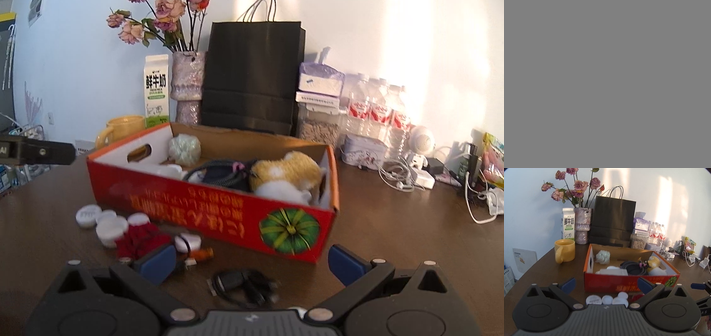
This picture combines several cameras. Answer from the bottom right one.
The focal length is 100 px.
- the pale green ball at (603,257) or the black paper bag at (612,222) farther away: black paper bag
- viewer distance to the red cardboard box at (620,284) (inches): 9.8
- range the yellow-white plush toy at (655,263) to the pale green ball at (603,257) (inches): 8.4
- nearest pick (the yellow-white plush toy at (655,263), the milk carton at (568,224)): yellow-white plush toy
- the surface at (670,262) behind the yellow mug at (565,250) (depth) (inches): 6.8
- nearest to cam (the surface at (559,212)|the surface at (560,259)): surface at (560,259)
